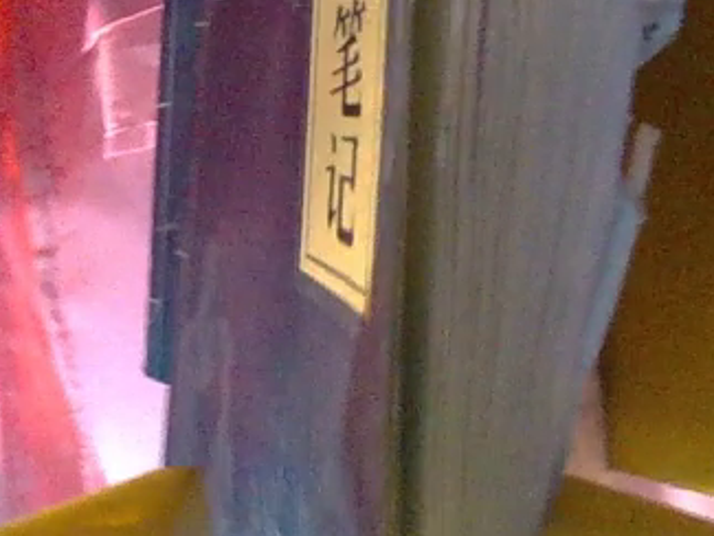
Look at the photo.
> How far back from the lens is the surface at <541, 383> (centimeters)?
8.3 cm
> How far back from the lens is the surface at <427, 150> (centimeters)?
8.1 cm
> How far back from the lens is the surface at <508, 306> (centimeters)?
8.2 cm
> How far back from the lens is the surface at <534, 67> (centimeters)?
7.7 cm
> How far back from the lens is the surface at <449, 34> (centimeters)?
7.8 cm
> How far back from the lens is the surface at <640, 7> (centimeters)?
7.4 cm
